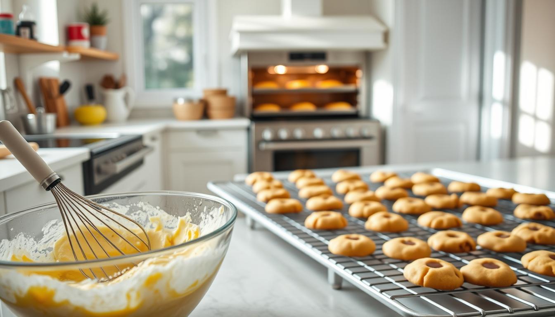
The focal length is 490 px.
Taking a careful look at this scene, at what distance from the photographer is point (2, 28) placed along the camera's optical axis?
214 cm

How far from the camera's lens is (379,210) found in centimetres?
117

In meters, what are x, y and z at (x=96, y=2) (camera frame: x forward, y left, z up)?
(3.55, 1.32, 1.13)

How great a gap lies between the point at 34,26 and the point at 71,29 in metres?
0.58

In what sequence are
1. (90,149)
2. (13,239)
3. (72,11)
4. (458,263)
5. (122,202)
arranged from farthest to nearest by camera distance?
(72,11)
(90,149)
(458,263)
(122,202)
(13,239)

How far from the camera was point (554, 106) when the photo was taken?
3.54 metres

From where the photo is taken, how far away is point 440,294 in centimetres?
68

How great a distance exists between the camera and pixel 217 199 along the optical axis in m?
0.64

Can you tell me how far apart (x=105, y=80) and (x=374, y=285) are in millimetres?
3298

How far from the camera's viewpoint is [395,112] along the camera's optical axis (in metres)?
3.29

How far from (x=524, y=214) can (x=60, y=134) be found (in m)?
2.19

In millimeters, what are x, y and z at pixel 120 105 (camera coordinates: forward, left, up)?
(3396, 1089, 366)

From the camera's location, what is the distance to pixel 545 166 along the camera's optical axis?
1.85 meters

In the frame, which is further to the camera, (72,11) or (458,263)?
(72,11)

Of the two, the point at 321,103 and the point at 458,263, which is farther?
the point at 321,103

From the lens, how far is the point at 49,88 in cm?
285

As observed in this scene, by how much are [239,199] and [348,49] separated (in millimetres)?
2334

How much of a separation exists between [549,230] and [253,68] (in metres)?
2.76

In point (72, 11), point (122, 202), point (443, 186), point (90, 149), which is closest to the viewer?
point (122, 202)

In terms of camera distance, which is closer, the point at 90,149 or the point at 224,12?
the point at 90,149

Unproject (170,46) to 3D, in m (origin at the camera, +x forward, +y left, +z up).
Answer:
(3.78, 0.82, 0.87)

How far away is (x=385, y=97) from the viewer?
337 centimetres

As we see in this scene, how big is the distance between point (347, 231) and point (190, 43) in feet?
10.0
